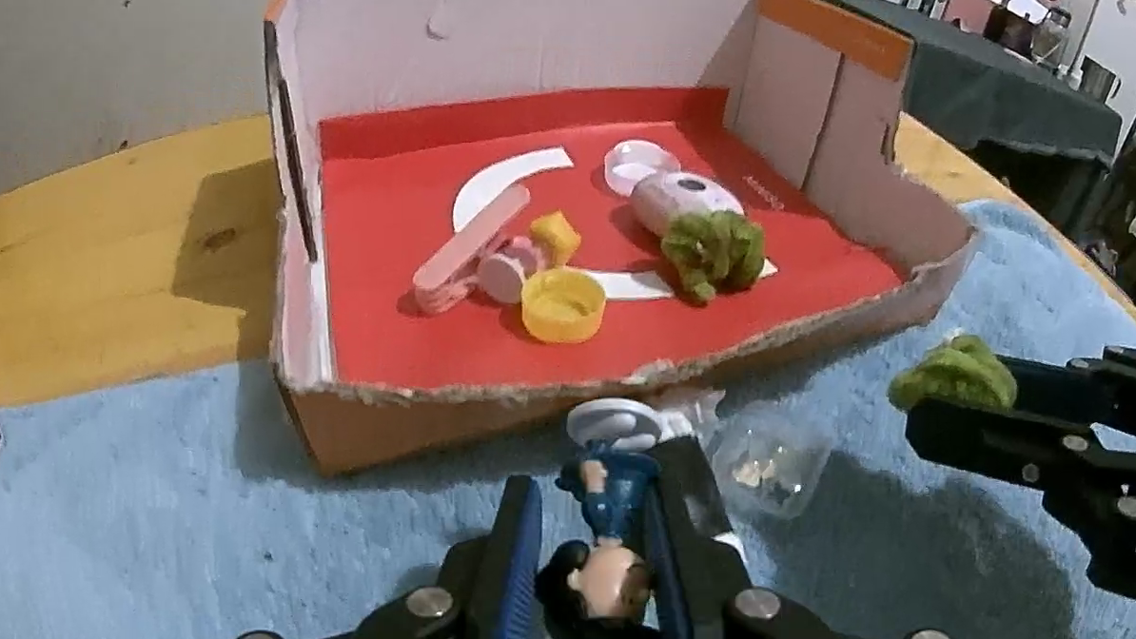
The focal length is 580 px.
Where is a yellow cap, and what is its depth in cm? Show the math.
Location: (561, 301)
Edges: (521, 306), (604, 306)
Span in the image = 604 - 521 = 83 px
True span ~ 3.1 cm
Depth = focal length * true span / span in the image = 580 * 3.1 / 83 = 21.7 cm
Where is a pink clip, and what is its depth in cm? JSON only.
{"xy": [445, 276], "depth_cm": 20.9}
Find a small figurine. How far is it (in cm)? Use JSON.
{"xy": [593, 590], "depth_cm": 10.0}
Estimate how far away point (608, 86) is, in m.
0.328
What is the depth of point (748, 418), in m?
0.195
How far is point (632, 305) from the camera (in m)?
0.229
